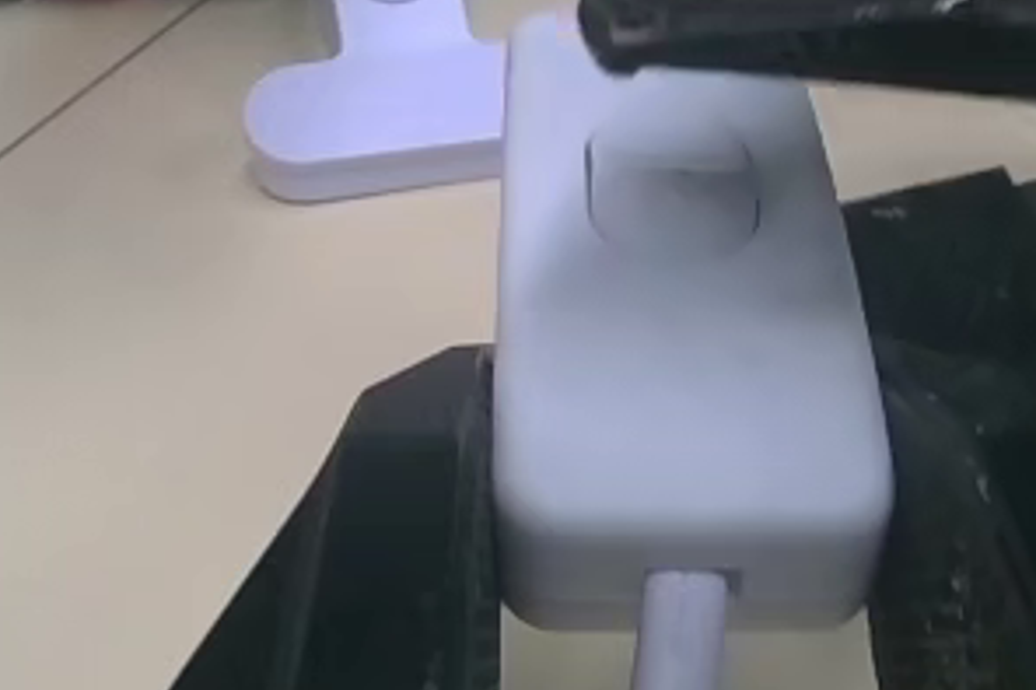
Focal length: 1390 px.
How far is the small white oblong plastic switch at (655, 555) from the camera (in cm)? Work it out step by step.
Actual size ≈ 2.2 cm
Edges: (502, 555), (880, 555)
Size in pixels = 880 − 502 = 378 px
Depth = focal length × actual size ÷ size in pixels = 1390 × 2.2 ÷ 378 = 8.1 cm
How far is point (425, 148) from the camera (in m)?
0.288
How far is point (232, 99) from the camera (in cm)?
32.9
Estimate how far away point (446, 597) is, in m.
0.070
